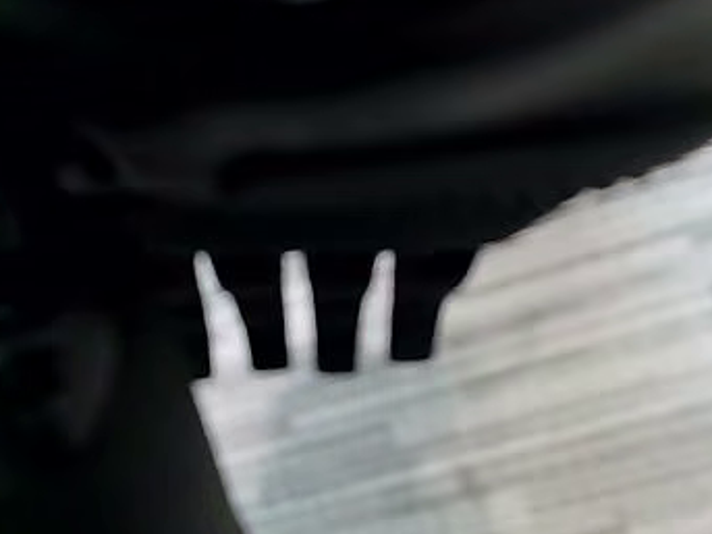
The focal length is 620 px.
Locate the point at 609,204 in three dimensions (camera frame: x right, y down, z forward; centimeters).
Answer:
(25.7, -6.0, 66.8)

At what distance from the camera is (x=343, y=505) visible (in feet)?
1.89

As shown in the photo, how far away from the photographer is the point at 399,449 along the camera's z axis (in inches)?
23.17

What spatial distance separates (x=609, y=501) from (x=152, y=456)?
0.57 m

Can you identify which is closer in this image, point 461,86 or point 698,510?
point 461,86

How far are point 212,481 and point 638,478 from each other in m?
0.57

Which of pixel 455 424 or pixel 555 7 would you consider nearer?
pixel 555 7

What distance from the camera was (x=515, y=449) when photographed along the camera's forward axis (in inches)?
22.45

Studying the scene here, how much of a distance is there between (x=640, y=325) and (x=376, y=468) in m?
0.29

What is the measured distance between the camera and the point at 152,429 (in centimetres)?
5.7

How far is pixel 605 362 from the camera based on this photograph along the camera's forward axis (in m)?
0.59

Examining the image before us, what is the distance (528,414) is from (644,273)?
18.1 centimetres

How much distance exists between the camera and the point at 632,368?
58.7 cm

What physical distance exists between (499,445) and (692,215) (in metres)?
0.30

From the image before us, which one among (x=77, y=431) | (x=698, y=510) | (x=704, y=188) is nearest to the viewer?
(x=77, y=431)

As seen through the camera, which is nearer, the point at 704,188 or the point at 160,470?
the point at 160,470

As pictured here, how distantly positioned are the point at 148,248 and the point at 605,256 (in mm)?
640

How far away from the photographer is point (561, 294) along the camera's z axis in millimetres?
631

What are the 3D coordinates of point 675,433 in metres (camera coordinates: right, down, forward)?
(0.288, 0.150, 0.557)

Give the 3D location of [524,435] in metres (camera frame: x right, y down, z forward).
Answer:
(0.158, 0.158, 0.575)

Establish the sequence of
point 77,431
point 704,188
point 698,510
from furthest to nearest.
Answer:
point 704,188, point 698,510, point 77,431

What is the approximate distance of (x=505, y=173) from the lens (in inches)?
2.43

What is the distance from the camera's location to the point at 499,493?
55.5 centimetres
